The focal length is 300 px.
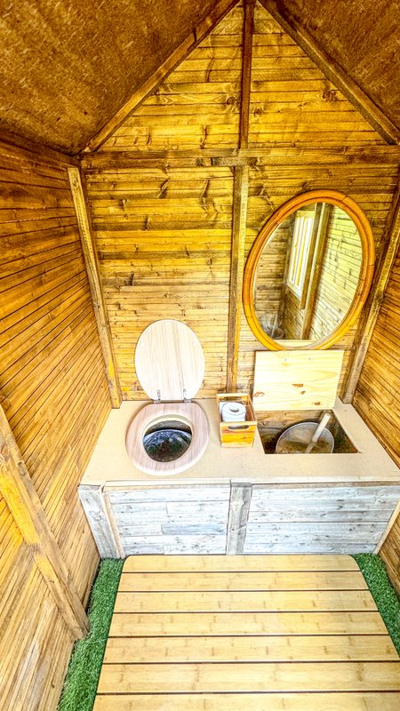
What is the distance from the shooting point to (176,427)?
213cm

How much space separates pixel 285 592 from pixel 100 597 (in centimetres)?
108

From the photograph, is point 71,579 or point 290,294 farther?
point 290,294

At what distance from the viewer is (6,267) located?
41.9 inches

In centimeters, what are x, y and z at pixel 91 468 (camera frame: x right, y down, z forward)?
(-63, 65, 172)

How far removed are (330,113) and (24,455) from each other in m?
2.09

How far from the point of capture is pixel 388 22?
1.00 m

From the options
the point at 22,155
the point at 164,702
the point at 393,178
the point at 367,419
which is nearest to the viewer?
the point at 22,155

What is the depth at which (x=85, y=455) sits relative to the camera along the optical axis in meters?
1.73

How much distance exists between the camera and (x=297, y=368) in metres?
2.08

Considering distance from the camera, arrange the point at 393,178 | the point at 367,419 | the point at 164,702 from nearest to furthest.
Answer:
the point at 164,702, the point at 393,178, the point at 367,419

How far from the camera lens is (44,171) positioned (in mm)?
1324

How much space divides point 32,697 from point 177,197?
2.35 m

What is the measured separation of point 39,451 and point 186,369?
1079 mm

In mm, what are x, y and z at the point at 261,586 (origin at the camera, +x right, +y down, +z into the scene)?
(367, 1370, 1778)

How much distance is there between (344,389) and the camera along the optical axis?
2.23 meters

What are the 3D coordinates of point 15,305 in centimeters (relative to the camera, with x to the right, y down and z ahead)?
(-68, -19, 111)

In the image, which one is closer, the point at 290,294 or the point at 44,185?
the point at 44,185

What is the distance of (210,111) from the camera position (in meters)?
1.49

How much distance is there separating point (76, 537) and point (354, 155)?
2490 millimetres

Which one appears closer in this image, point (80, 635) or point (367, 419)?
point (80, 635)

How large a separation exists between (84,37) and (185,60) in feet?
2.39

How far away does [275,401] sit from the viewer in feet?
7.09
